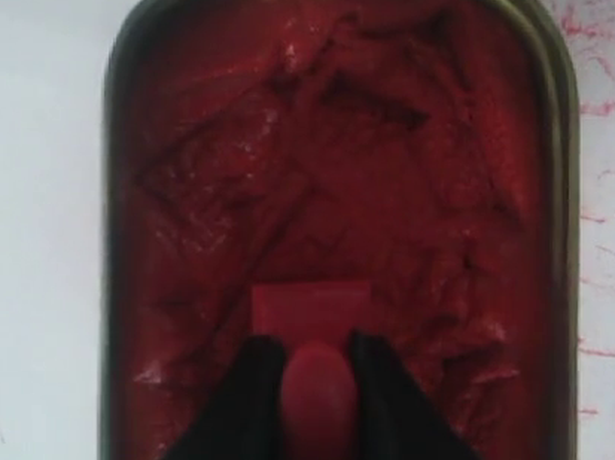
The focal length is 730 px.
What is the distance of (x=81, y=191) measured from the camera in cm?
17.7

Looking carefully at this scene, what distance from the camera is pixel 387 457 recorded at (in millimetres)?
82

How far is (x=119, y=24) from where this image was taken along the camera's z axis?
16.3 cm

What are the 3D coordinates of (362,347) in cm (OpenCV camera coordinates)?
(0.8, 1.7, 11.0)

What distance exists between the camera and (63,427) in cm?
20.0

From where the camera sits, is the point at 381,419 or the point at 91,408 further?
the point at 91,408

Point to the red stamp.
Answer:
[308, 313]

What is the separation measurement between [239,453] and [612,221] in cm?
12.1

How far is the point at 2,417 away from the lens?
0.200 metres

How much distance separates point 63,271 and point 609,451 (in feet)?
0.478

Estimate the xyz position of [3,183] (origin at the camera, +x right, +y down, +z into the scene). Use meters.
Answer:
(-0.074, -0.011, 0.178)

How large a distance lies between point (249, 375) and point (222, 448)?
18mm

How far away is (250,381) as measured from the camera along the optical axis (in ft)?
0.326

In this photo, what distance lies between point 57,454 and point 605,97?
0.166m

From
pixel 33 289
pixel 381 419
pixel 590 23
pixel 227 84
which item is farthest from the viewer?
pixel 33 289

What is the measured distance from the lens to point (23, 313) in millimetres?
189

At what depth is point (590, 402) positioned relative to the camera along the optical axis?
7.39 inches

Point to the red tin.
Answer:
[338,155]

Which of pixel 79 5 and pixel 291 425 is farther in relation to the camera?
pixel 79 5
